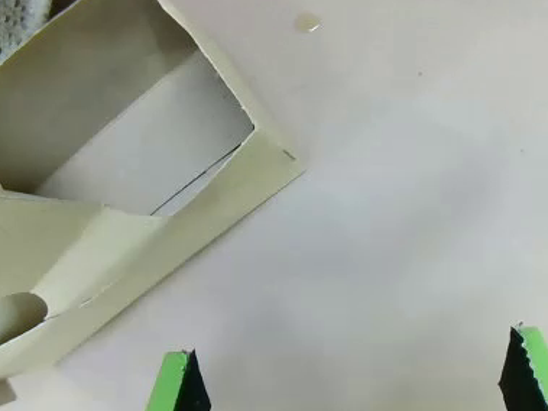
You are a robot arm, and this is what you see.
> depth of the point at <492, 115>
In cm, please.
22.8 cm
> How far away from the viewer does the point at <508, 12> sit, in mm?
230 mm
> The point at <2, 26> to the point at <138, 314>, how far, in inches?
6.2 in
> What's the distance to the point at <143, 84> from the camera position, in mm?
262 mm
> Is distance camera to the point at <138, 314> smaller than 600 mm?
yes
